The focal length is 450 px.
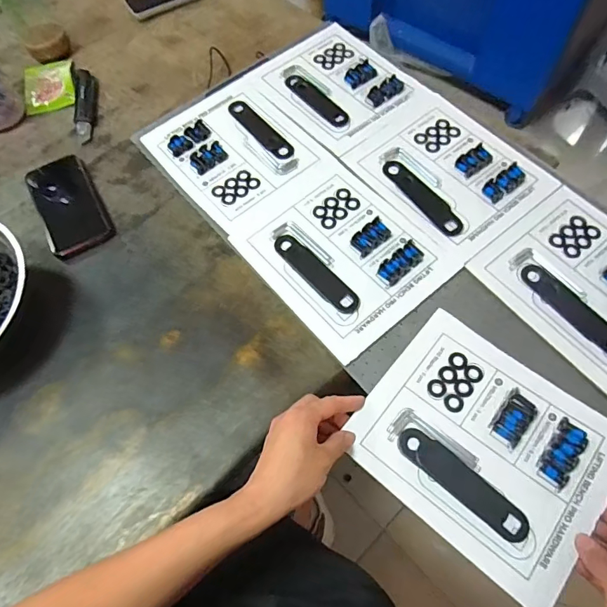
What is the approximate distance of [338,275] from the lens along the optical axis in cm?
53.2

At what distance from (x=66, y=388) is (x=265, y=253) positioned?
274 millimetres

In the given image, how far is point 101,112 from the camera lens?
0.705 metres

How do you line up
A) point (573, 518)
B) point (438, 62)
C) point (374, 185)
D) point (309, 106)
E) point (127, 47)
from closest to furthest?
point (573, 518), point (374, 185), point (309, 106), point (127, 47), point (438, 62)

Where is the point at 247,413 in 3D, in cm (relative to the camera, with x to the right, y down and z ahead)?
(-6.0, 11.7, 47.7)

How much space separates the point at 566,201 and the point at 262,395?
1.476ft

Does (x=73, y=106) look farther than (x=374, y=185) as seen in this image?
Yes

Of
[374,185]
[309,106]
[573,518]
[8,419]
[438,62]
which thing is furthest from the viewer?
[438,62]

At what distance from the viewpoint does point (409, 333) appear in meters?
0.497

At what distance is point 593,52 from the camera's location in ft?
4.786

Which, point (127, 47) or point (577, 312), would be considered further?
point (127, 47)

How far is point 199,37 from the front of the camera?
0.767 m

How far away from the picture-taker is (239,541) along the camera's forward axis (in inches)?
13.31

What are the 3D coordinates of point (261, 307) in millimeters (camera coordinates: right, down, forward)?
(-49, 5, 528)

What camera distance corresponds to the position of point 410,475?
0.429 m

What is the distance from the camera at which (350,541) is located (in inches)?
41.18

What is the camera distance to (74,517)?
1.440 ft

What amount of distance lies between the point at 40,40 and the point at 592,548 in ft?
3.323

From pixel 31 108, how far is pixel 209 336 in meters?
0.514

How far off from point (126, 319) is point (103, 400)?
0.099 metres

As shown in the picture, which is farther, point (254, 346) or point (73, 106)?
point (73, 106)

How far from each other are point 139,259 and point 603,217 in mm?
585

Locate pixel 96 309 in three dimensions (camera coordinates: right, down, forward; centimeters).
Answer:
(-25.1, 0.7, 54.2)
